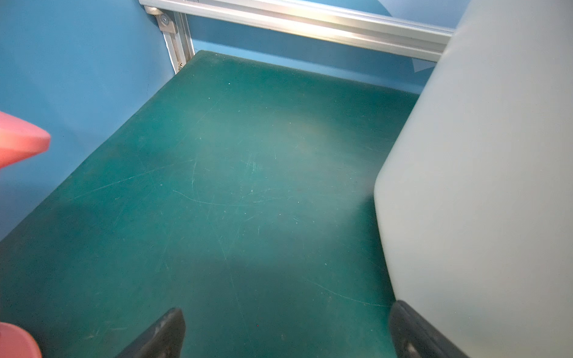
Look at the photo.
**Find the depth of point (310, 236). In centimeters, please.**
18.2 cm.

**How far would I have to move to get from point (227, 225) to point (240, 46) in a straight line, in centimeters?**
30.7 cm.

**Distance from point (259, 26) to point (367, 281), in centimeters?**
32.4 cm.

**I'd like the distance from the camera to point (378, 196). In centimeters, please.**
19.7 cm.

**What's the range from the camera to point (259, 26), in centimeters?**
29.9 cm.

**Need to know how much deeper point (240, 46) is than point (367, 281). In centimeters, please.**
19.7 cm.

**Between point (227, 225) and point (101, 89), which is nearer the lens?**
Point (227, 225).

